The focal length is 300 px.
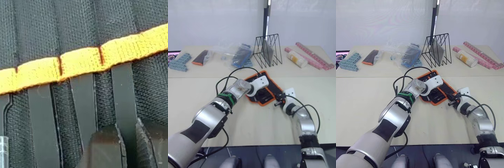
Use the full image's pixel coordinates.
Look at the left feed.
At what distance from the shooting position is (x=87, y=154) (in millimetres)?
73

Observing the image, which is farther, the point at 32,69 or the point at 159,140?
the point at 32,69

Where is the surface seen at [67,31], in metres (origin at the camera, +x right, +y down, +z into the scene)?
(-0.006, -0.019, 0.111)

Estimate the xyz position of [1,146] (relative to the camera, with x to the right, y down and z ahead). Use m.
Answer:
(-0.028, 0.021, 0.104)

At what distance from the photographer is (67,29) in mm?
111

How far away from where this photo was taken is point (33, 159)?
10.0 cm

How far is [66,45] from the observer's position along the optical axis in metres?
0.109

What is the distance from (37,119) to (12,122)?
1.1cm

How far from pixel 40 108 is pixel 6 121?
0.049 ft

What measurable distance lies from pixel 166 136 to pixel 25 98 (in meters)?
0.052

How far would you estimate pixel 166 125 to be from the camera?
9.7 centimetres

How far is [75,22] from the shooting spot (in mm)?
112

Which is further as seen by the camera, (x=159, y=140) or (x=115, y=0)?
(x=115, y=0)

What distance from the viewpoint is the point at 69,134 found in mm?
101

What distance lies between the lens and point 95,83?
103mm
